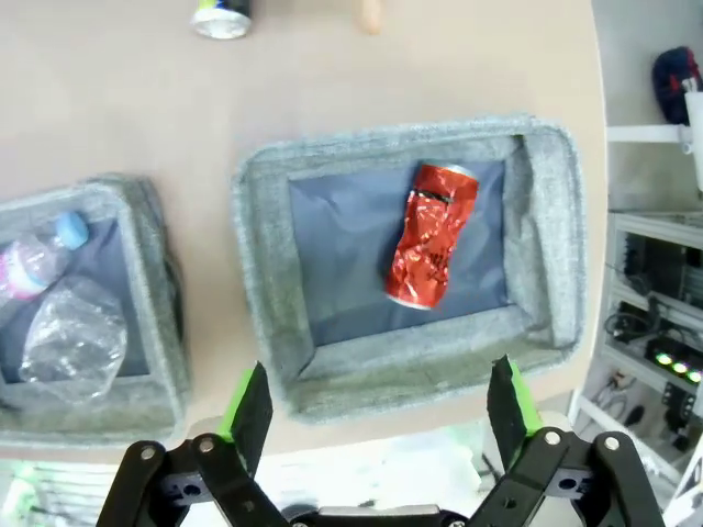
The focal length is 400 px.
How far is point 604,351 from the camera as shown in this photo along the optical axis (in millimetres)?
1427

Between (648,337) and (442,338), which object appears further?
(648,337)

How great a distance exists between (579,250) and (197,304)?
1.148 feet

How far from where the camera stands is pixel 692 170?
155.0cm

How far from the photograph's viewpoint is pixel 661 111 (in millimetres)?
1422

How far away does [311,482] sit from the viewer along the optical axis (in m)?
0.597

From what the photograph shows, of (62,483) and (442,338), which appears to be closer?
(442,338)

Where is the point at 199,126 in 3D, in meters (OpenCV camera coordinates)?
(-0.134, -0.123, 0.309)

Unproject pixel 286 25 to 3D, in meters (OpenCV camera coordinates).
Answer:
(-0.061, -0.214, 0.300)

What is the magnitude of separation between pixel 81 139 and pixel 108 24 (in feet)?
0.365

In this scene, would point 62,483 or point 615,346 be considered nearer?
point 62,483

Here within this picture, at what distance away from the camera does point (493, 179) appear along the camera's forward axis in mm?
366

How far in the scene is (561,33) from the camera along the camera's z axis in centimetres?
35.0

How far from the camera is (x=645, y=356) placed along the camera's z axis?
54.79 inches

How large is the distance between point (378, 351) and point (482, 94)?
0.272 m

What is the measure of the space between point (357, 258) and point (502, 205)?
154 mm

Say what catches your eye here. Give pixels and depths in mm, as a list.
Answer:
- crushed red can [428,235]: 333 mm

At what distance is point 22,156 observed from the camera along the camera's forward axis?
27.4cm
